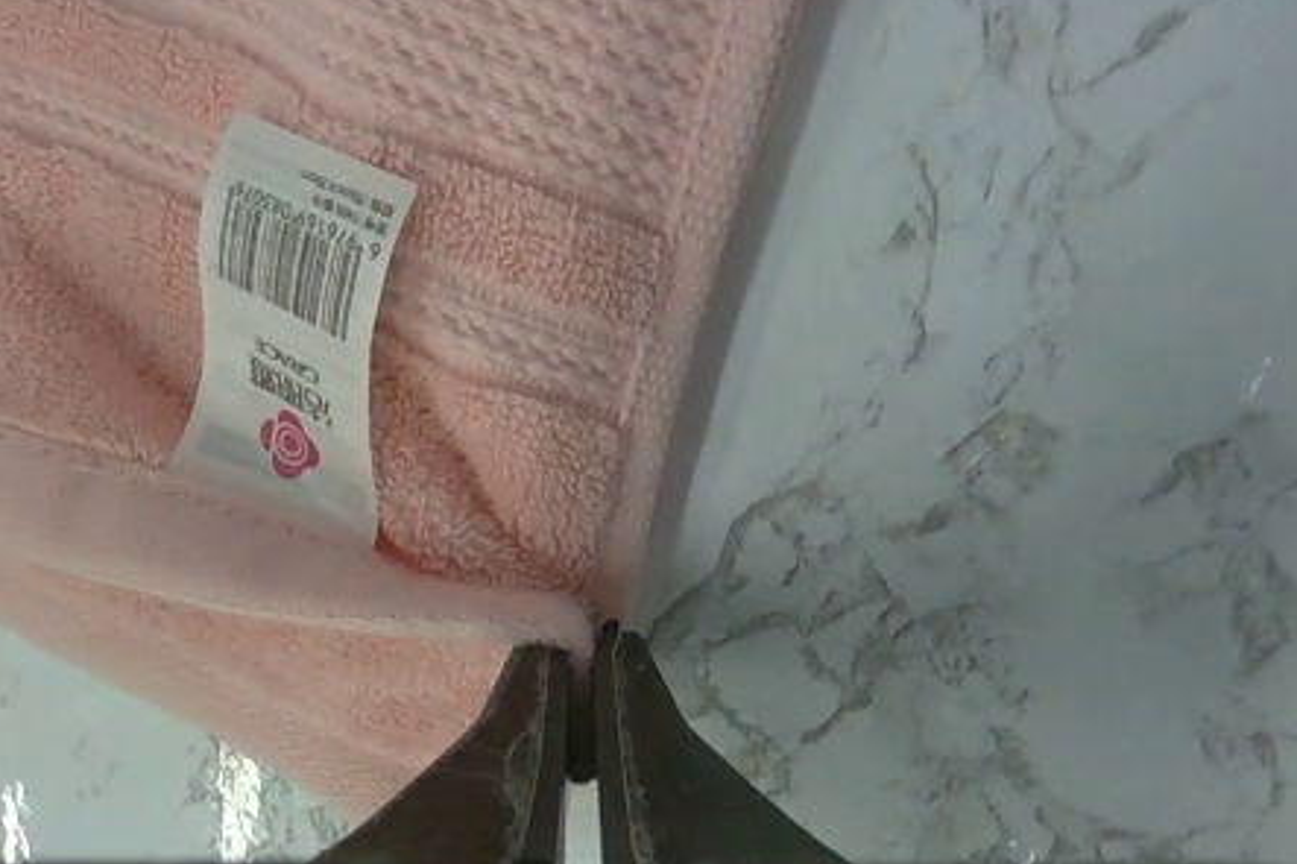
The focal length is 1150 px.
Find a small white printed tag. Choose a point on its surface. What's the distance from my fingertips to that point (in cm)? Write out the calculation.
Where the fingertips would meet: pixel (585, 660), depth ≈ 14.9 cm
Small white printed tag: pixel (291, 323), depth ≈ 15.0 cm
Ahead = object depth - fingertip depth = 15.0 - 14.9 = 0.1 cm
Right of the fingertips ≈ -3.9 cm
Down from the fingertips ≈ -4.4 cm
Total distance = √(ahead² + right² + down²) = √(0.1² + (-3.9)² + (-4.4)²) = 5.9 cm
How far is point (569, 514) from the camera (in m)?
0.146
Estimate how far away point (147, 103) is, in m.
0.157
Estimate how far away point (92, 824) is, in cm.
21.0
